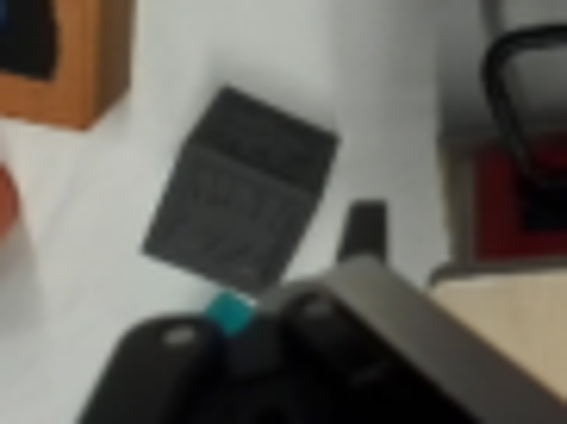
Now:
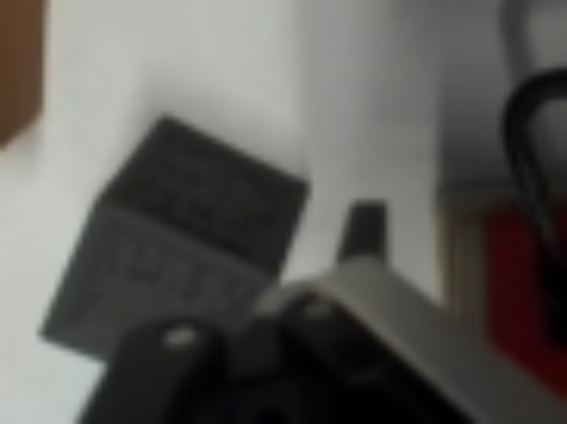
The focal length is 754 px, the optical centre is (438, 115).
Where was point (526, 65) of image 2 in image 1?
[499, 28]
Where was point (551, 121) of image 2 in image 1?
[521, 70]
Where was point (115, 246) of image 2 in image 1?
[199, 177]
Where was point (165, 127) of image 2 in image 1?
[226, 95]
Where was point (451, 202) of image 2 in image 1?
[450, 144]
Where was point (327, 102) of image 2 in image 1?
[350, 69]
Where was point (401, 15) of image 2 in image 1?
out of view
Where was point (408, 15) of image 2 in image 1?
out of view
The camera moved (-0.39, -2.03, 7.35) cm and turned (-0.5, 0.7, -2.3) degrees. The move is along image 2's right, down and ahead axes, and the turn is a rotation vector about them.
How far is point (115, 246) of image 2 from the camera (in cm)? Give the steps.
In image 1: (199, 177)
Lens distortion: small
Corrected for the turn = (199, 177) rotated by (0.5, -0.7, 2.3) degrees = (187, 161)
Shift in y = 161 − 246 = -85 px
Pixels from centre = 161 − 115 = 46 px
Depth = (focal length × move down − pixels from centre × move ahead) ÷ shift = (754 × (-2.03) − 46 × 7.35) ÷ (-85) = (-1530.62 − 338.1) ÷ (-85) = -1868.72 ÷ (-85) = 22.0 cm
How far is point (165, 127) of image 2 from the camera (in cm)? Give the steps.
In image 1: (226, 95)
Lens distortion: small
Corrected for the turn = (226, 95) rotated by (0.5, -0.7, 2.3) degrees = (217, 80)
Shift in x = 217 − 165 = 52 px
Pixels from centre = 217 − 438 = -221 px
Depth = (focal length × move right − pixels from centre × move ahead) ÷ shift = (754 × (-0.39) − (-221) × 7.35) ÷ 52 = (-294.06 − (-1624.35)) ÷ 52 = 1330.29 ÷ 52 = 25.6 cm
